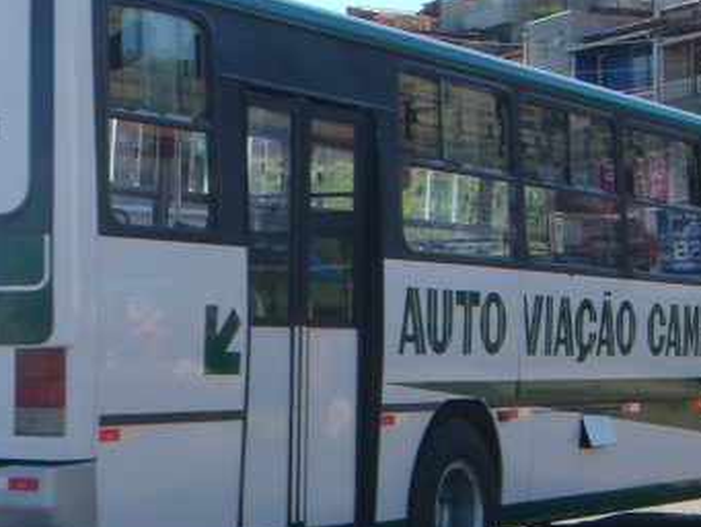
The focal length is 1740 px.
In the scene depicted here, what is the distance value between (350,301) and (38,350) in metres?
2.46

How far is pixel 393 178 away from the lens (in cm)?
979

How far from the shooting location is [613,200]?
1224 centimetres

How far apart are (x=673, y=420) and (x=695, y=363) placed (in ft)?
1.85

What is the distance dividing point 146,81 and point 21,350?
4.77 feet

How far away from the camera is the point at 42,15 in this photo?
24.8 ft

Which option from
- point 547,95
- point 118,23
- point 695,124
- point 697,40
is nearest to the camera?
point 118,23

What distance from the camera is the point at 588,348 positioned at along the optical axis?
38.8ft

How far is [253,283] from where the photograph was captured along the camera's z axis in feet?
28.1

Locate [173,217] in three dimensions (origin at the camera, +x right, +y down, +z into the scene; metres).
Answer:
(-0.82, -0.22, 8.04)

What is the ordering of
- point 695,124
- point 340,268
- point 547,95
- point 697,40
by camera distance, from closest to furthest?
point 340,268, point 547,95, point 695,124, point 697,40

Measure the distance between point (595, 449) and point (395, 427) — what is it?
2690mm

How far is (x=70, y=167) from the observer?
292 inches

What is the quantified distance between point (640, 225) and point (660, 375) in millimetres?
1136

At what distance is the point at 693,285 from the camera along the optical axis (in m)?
13.4

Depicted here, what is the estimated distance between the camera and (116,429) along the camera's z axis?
24.6 ft

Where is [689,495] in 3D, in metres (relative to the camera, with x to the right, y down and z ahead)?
(2.58, 1.76, 13.38)

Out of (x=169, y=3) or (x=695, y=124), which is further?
(x=695, y=124)

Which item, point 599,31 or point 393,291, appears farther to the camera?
point 599,31

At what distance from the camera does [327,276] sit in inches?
363

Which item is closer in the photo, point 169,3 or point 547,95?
point 169,3

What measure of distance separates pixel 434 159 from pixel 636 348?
9.75 feet

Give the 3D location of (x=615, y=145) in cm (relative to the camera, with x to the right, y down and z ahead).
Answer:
(186, -83, 1231)
